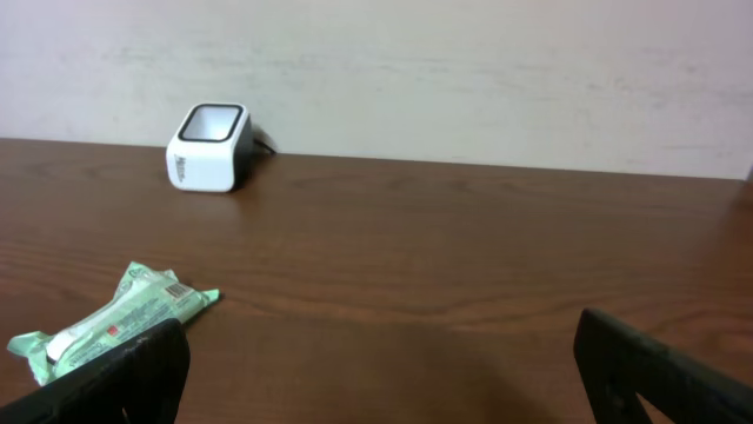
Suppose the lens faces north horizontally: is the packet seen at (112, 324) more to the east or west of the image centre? west
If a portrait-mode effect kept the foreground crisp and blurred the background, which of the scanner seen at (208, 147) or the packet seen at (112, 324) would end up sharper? the packet
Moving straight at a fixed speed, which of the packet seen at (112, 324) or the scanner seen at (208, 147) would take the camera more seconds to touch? the scanner
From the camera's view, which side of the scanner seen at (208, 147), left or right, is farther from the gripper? left
